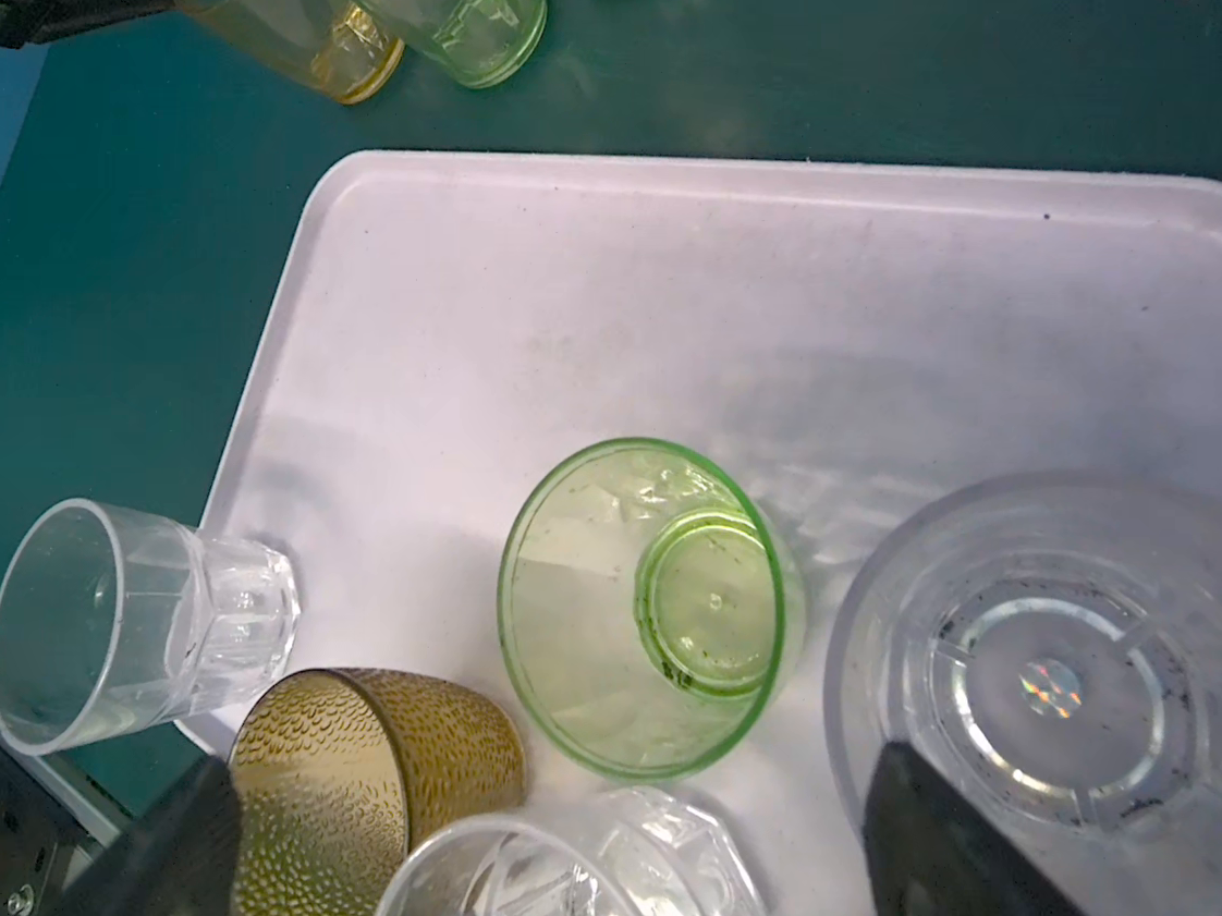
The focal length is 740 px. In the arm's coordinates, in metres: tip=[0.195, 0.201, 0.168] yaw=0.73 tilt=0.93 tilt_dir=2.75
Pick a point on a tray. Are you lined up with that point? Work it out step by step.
Tray: pixel (889, 334)
Going straight down, the gripper lands at: (792, 707)
Gap right in the image ≈ 0.043 m
Gap up in the image ≈ 0.104 m
Image right, in the arm's axes = (cos(yaw), sin(yaw)) = (cos(0.73), sin(0.73)) = (0.745, 0.667)
Image up, in the arm's axes = (-sin(yaw), cos(yaw)) = (-0.667, 0.745)
Move = gap right * image right + gap up * image up = 0.043 * (0.745, 0.667) + 0.104 * (-0.667, 0.745) = (-0.037, 0.106) m
New position = tip + move = (0.195, 0.201) + (-0.037, 0.106) = (0.158, 0.307) m
Length of the move = sqrt((-0.037)^2 + 0.106^2) = 0.112 m
Lined up (within 0.02 m)? 0.112 >= 0.02, so no
